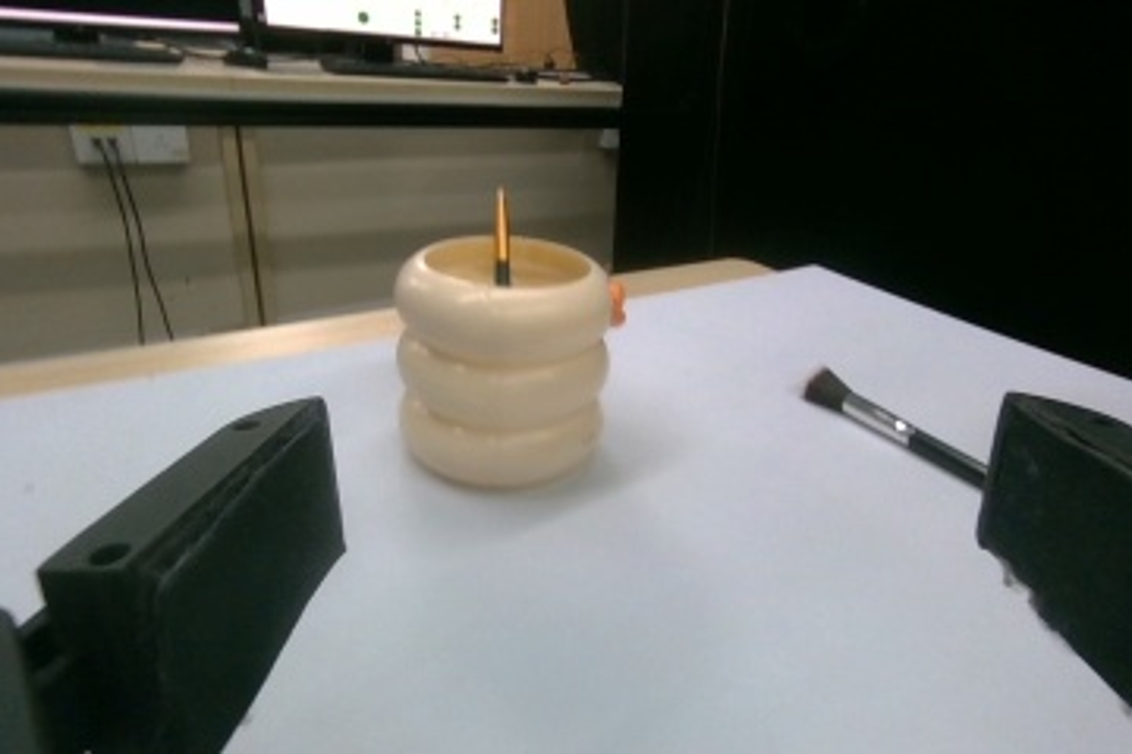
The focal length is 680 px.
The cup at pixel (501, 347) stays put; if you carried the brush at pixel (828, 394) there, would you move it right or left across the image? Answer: left
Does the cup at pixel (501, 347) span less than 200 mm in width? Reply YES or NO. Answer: YES
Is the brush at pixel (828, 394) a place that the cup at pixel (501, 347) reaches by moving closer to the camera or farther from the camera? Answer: farther
